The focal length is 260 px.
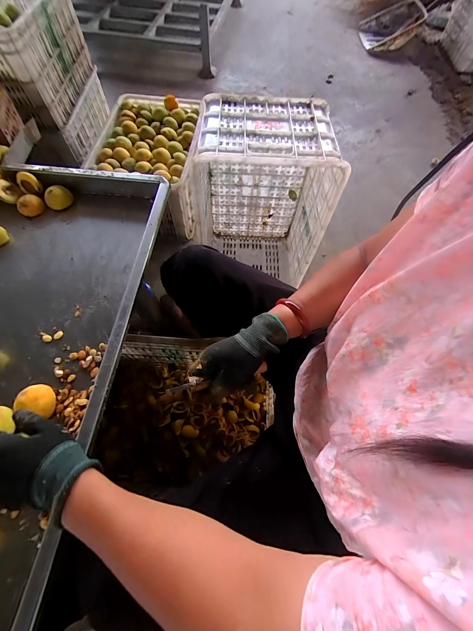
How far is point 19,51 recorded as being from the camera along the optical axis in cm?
79.3

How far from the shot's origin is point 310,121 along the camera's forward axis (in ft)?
2.08

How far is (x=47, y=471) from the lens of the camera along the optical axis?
270 millimetres

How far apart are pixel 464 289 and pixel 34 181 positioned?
82.6 cm

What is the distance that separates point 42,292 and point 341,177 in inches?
26.82

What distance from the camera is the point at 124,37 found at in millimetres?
1609

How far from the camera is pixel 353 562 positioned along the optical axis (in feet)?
0.60

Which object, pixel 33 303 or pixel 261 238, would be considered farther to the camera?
pixel 261 238

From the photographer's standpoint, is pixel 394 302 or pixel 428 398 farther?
pixel 394 302

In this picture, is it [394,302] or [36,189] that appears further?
[36,189]

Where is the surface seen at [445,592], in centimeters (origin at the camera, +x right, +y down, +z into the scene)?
(10.2, 13.6, 12.8)

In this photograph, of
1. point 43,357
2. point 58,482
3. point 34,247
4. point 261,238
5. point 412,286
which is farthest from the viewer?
point 261,238

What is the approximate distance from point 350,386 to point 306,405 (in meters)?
0.11

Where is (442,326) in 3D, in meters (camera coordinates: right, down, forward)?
(0.168, 0.009, 0.213)

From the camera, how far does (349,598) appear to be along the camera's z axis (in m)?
0.15

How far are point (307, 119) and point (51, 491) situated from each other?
2.735 ft

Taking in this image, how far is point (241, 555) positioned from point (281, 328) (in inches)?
9.31

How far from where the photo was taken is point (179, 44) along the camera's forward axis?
156.3 cm

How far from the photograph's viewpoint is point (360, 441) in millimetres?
237

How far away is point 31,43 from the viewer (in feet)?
2.72

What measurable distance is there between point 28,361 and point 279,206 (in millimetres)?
868

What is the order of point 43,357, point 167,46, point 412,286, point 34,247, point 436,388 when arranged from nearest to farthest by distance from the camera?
1. point 436,388
2. point 412,286
3. point 43,357
4. point 34,247
5. point 167,46

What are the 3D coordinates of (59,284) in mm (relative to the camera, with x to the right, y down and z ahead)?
(-371, -65, 547)
